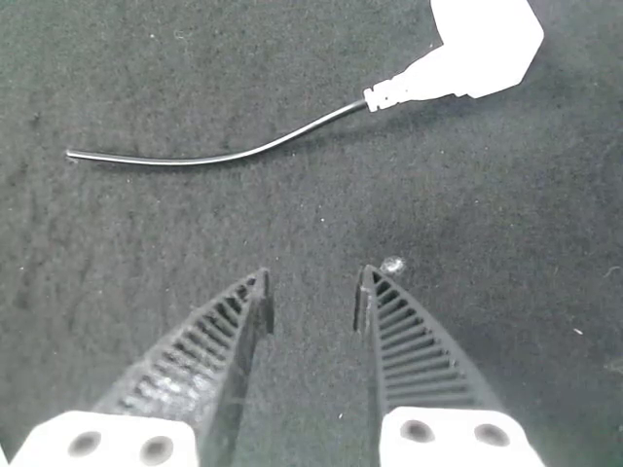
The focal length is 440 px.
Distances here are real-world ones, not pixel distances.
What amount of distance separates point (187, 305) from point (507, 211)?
12.5cm

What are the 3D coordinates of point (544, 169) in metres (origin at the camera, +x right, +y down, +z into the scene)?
(0.086, -0.020, 0.160)

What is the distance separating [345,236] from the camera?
0.550 ft

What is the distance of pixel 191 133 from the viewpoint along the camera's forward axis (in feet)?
0.620

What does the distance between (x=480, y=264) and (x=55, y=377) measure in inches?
6.71

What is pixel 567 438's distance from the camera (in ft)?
0.464

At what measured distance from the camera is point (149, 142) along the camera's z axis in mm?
192

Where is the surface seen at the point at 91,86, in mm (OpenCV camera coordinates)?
(-98, -64, 204)

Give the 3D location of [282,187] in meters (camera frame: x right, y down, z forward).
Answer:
(-0.009, -0.016, 0.176)

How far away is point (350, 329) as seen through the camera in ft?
0.525

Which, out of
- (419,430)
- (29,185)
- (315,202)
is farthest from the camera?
(29,185)

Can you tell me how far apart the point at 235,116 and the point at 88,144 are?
6.9cm

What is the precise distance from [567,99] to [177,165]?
15.3 cm

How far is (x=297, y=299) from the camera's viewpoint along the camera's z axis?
0.544ft

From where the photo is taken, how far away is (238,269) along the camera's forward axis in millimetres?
173

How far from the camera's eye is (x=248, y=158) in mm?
181

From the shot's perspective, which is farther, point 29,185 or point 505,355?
point 29,185

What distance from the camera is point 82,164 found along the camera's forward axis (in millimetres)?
196

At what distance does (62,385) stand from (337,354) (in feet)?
0.365

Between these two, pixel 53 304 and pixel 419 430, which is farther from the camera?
pixel 53 304

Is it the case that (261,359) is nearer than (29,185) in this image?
Yes

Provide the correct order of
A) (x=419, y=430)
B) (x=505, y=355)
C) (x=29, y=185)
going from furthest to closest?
(x=29, y=185), (x=505, y=355), (x=419, y=430)
